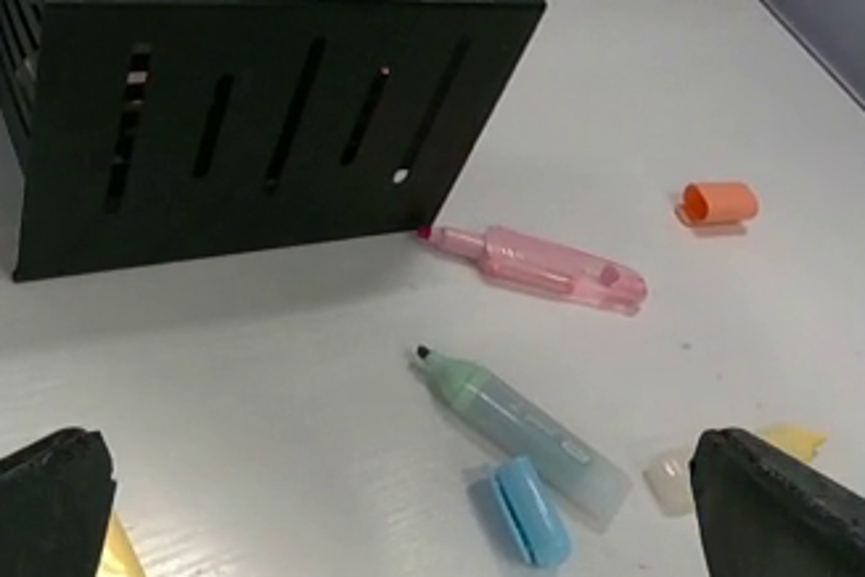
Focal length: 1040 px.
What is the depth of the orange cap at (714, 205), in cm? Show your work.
Real size ~ 4.5 cm
Endpoints: (678, 205), (757, 205)
Apparent size = 757 - 678 = 79 px
Depth = focal length * real size / apparent size = 1040 * 4.5 / 79 = 59.2 cm
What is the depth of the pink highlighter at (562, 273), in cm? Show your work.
Real size ~ 11.4 cm
Endpoints: (422, 232), (645, 298)
Apparent size = sqrt((645 - 422)**2 + (298 - 232)**2) = 233 px
Depth = focal length * real size / apparent size = 1040 * 11.4 / 233 = 50.9 cm
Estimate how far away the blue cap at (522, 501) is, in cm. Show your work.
Real size ~ 4.3 cm
Endpoints: (501, 463), (558, 564)
Apparent size = sqrt((558 - 501)**2 + (564 - 463)**2) = 116 px
Depth = focal length * real size / apparent size = 1040 * 4.3 / 116 = 38.6 cm
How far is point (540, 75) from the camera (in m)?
0.60
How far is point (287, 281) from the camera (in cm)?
43.2
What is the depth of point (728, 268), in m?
0.55
